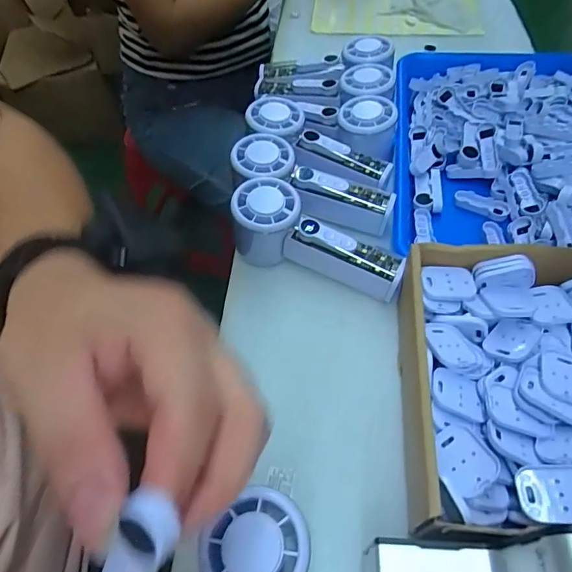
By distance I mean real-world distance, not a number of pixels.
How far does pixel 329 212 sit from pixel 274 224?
7.5 cm

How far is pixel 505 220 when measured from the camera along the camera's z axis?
410 millimetres

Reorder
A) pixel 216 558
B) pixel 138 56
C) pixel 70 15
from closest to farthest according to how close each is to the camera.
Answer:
pixel 216 558
pixel 138 56
pixel 70 15

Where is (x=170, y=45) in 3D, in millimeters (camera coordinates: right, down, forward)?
(-193, -402, 744)

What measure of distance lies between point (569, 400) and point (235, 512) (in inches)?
8.10

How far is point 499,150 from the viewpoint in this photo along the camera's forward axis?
0.434m

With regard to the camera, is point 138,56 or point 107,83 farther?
point 107,83

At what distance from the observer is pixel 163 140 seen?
0.835 m

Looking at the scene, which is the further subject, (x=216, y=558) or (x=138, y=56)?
(x=138, y=56)

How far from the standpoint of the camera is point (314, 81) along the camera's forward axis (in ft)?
1.615

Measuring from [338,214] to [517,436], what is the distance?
23.1 cm

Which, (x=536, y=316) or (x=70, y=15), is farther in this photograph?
(x=70, y=15)

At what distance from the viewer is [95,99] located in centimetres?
172.0

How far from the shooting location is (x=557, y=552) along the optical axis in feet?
0.519

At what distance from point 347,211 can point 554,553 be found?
29.7cm

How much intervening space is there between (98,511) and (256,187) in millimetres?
288

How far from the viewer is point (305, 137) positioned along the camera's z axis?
1.418ft

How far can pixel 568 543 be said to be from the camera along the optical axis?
156 millimetres

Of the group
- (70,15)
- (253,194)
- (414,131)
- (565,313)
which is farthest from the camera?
(70,15)

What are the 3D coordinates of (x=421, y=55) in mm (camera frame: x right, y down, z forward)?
(168, -285, 552)

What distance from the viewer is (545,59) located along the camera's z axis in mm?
519

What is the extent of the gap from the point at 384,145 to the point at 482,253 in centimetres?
16.1

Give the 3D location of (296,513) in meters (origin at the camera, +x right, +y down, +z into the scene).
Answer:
(0.005, 0.120, 0.236)
